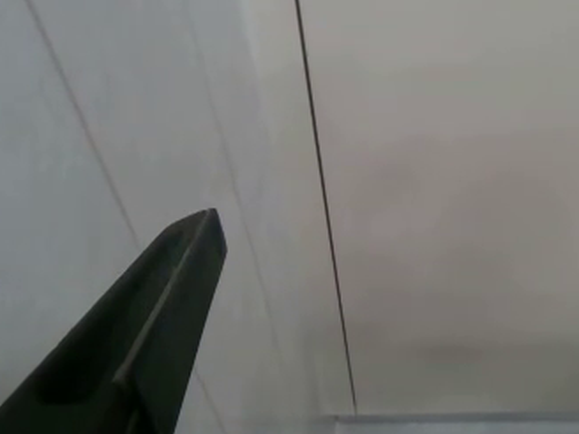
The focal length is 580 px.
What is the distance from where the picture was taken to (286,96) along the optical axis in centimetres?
44.2

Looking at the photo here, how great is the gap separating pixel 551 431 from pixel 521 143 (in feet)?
1.421

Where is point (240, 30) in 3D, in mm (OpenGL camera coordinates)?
(-30, 123, -401)

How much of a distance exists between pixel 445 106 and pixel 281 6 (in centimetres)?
13.5

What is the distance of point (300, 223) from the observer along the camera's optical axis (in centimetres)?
52.9

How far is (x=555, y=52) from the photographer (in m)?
0.378

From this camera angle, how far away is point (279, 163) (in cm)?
48.7

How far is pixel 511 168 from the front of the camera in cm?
44.7

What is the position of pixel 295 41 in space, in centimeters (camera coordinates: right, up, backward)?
(0.6, 11.9, -40.7)

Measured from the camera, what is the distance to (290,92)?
0.438 m

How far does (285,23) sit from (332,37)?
3.3cm

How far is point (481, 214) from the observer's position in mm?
486

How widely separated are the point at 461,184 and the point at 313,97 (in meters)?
0.141

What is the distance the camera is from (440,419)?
707 mm

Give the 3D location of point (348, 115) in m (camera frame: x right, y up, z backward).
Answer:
(0.046, 0.077, -0.442)

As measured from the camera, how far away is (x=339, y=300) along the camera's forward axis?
1.904ft

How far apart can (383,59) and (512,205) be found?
0.568 feet
